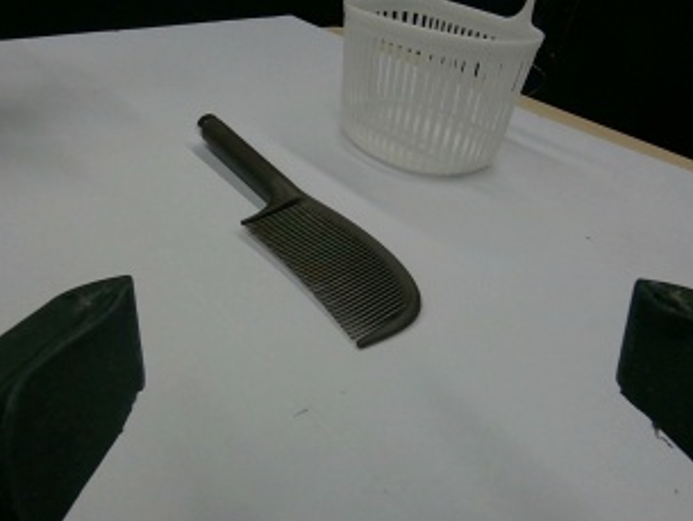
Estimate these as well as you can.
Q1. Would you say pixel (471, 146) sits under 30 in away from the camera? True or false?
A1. True

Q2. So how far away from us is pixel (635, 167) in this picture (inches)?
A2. 15.4 in

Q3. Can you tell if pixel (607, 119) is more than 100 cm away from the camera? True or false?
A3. True

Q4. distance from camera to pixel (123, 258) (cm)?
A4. 25.0 cm

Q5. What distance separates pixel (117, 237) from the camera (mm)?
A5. 263 mm

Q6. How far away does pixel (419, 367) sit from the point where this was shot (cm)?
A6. 21.2 cm

